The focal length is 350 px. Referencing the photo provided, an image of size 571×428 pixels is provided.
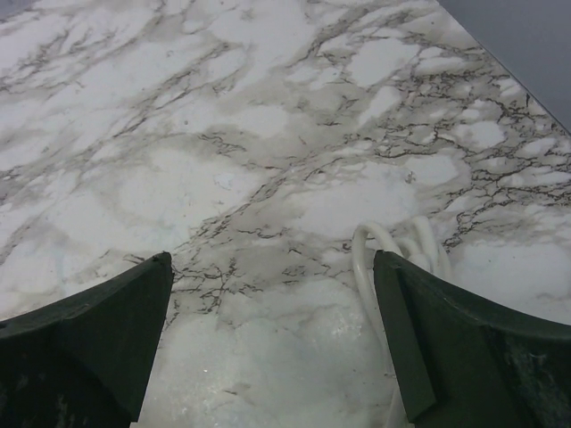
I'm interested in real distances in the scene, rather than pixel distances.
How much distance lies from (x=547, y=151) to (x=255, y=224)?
19.2 cm

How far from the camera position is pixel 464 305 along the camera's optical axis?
0.089m

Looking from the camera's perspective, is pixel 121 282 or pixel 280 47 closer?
pixel 121 282

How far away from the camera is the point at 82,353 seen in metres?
0.083

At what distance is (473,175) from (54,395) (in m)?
0.231

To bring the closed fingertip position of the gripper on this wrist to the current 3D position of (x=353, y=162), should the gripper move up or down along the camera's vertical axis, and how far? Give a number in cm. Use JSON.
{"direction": "up", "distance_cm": 5.6}

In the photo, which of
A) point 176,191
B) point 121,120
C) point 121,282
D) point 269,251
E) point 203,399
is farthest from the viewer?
point 121,120

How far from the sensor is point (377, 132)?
0.244 m

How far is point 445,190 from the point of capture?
0.219m

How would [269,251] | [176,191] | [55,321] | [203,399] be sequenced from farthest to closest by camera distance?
1. [176,191]
2. [269,251]
3. [203,399]
4. [55,321]

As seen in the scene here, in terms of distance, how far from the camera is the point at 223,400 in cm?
19.0

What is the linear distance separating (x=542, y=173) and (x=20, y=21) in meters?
0.504

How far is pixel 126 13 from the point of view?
1.139ft

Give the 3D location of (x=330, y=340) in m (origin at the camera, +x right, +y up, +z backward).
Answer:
(0.024, -0.069, -0.195)

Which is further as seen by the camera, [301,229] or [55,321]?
[301,229]

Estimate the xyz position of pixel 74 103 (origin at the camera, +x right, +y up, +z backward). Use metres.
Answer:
(-0.189, 0.100, -0.306)

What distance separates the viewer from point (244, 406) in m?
0.187

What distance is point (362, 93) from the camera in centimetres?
26.0

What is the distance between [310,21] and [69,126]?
225mm

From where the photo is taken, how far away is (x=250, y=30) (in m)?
0.307

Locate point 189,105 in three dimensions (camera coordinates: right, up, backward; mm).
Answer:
(-80, 90, -282)

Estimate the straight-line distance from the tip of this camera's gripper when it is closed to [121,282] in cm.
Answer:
6.1

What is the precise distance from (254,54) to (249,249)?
0.173 m

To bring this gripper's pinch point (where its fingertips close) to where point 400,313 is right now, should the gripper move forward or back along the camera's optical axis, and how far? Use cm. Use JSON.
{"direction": "back", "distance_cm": 3.0}

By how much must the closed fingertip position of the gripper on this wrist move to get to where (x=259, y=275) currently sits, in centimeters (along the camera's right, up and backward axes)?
(-1.2, -1.7, -6.7)

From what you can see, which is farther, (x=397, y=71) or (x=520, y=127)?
(x=397, y=71)

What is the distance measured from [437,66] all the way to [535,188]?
11.4 centimetres
